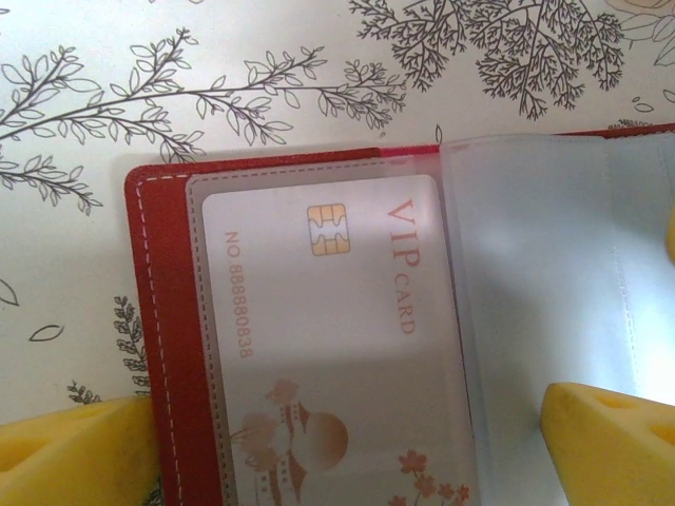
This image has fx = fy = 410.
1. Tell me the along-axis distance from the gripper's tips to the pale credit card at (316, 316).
About 7 mm.
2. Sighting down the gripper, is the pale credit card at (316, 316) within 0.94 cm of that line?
Nope.
